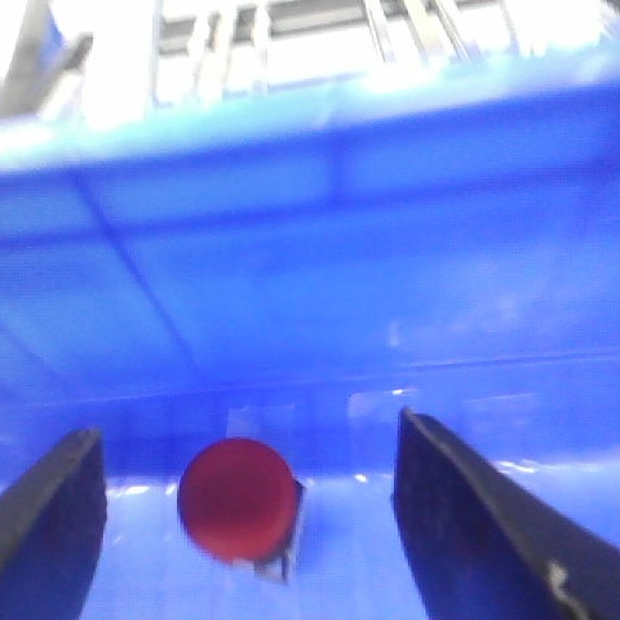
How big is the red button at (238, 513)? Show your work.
True size ≈ 3.6 cm
Edges: (238, 438), (238, 558)
Size in the image = 558 - 438 = 120 px
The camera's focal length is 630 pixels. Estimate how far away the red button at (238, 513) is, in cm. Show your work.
Distance = focal length · true size / size in the image = 630 · 3.6 / 120 = 18.9 cm
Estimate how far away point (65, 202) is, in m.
0.185
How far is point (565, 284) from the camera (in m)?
0.225
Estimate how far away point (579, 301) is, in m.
0.235
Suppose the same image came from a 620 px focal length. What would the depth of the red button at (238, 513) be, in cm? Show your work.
Distance = focal length · true size / size in the image = 620 · 3.6 / 120 = 18.6 cm
